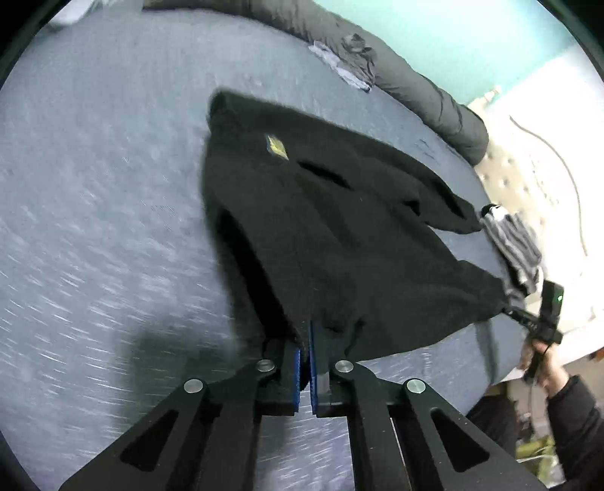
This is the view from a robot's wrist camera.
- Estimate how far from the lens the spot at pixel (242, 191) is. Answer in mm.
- roughly 178 millimetres
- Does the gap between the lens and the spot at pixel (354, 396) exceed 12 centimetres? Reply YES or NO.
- NO
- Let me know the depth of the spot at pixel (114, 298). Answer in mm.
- roughly 111 millimetres
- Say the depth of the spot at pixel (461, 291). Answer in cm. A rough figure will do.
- roughly 34 centimetres
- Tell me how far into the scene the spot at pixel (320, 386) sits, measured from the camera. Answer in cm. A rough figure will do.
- roughly 7 centimetres
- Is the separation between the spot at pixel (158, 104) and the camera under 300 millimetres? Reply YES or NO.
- YES
